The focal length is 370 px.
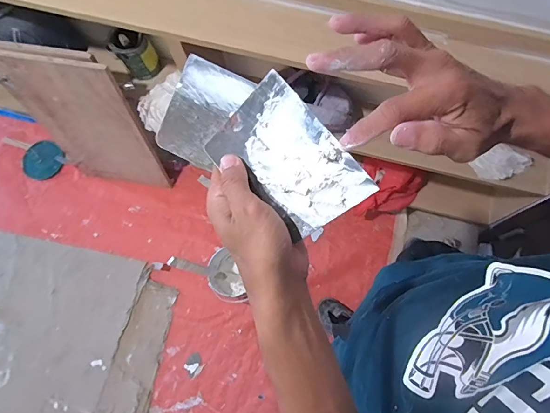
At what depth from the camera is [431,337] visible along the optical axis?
0.351 meters

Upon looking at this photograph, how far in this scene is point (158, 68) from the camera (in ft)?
3.936

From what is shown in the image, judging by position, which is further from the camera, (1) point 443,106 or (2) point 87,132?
(2) point 87,132

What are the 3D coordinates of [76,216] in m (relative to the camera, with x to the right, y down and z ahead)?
(-0.772, 0.037, 1.536)

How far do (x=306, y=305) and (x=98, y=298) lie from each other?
53.36 inches

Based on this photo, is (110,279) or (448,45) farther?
(110,279)

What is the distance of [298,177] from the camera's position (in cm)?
30.8

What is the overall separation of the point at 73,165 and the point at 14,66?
507 millimetres

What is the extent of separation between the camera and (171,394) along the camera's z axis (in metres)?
1.325

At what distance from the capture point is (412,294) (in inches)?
16.52

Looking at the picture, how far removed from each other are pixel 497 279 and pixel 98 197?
1.504 m

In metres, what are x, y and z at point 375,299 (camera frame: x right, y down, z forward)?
(0.133, 0.122, 0.481)

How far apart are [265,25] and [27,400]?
55.88 inches

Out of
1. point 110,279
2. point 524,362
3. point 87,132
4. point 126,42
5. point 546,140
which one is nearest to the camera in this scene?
point 524,362

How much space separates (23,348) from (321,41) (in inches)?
56.23

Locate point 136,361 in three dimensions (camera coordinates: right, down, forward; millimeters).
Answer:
(-477, 539, 1354)

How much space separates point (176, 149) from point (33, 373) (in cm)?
138.4

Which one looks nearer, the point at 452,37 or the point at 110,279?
the point at 452,37

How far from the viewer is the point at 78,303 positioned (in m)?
1.448

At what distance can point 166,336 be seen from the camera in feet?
4.544

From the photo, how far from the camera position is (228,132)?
0.339 meters

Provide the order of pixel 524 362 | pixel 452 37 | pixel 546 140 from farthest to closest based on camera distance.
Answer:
1. pixel 452 37
2. pixel 546 140
3. pixel 524 362

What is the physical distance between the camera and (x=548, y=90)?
0.766 metres
